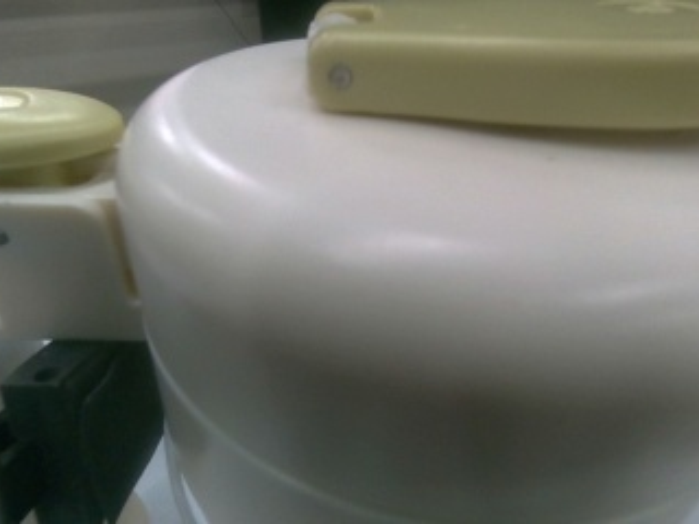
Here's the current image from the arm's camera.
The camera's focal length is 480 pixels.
nearer of the cream lid located at column 466, row 304 and the point at column 103, row 363:
The cream lid located at column 466, row 304.
the point at column 103, row 271 rearward offset from the point at column 505, row 354:
2 cm.
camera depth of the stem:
Not in this picture.
the point at column 127, row 108 distance from lens:
129 cm.
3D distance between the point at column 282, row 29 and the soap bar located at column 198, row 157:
No soap bar in view.
sensor-to-round yellow knob distance:
6 cm.
